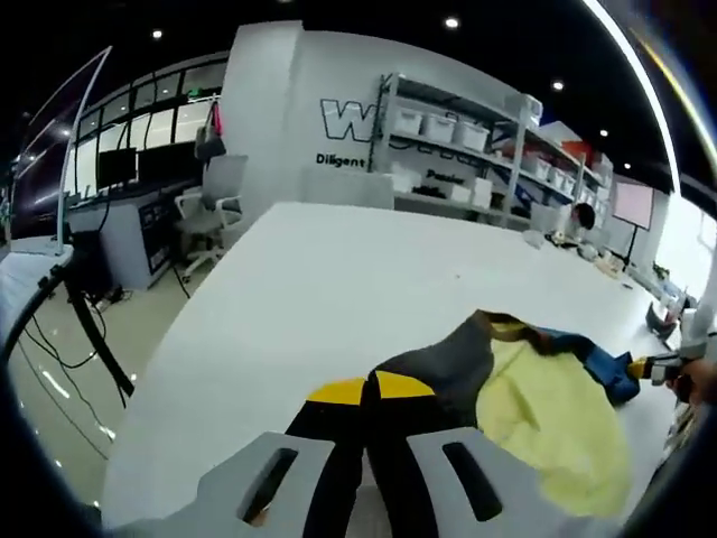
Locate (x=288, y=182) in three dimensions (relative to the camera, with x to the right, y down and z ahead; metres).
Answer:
(-0.819, -0.934, 2.382)

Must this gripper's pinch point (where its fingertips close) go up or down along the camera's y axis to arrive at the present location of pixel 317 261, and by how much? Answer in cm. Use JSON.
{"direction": "up", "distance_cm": 6.3}

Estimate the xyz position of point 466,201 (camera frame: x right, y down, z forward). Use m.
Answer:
(1.101, -0.715, 2.310)

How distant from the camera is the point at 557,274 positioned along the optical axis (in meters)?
0.617

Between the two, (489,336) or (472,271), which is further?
(472,271)

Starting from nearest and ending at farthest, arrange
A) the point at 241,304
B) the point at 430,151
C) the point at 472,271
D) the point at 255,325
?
the point at 255,325 < the point at 241,304 < the point at 472,271 < the point at 430,151

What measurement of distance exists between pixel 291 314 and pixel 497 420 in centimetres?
28.2

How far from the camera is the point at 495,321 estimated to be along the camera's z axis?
1.036ft

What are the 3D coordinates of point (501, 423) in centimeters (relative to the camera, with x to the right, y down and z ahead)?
(13.8, 15.6, 17.1)

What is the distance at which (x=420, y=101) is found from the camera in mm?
2220

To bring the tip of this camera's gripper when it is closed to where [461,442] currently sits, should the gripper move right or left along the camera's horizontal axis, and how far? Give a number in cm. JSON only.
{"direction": "right", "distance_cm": 3.1}

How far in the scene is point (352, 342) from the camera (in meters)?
0.275

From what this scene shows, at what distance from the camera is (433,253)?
587mm

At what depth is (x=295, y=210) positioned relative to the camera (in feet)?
2.677

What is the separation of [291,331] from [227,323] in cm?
8.7

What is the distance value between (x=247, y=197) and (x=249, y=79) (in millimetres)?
1290

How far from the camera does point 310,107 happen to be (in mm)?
2076

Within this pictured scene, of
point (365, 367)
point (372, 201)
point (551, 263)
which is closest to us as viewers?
point (365, 367)

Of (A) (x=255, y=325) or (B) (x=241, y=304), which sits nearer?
(A) (x=255, y=325)

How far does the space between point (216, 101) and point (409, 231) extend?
2302mm

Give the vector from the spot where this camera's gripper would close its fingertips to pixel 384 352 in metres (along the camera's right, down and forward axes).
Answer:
(0.027, 0.048, 0.140)

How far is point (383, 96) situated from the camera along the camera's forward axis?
2116mm

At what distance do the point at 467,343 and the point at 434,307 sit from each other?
0.343 feet

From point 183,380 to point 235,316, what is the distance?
0.396 ft

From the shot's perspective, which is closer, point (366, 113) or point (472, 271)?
point (472, 271)

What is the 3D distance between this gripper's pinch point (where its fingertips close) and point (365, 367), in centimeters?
13.1

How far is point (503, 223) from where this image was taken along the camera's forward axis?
7.677 ft
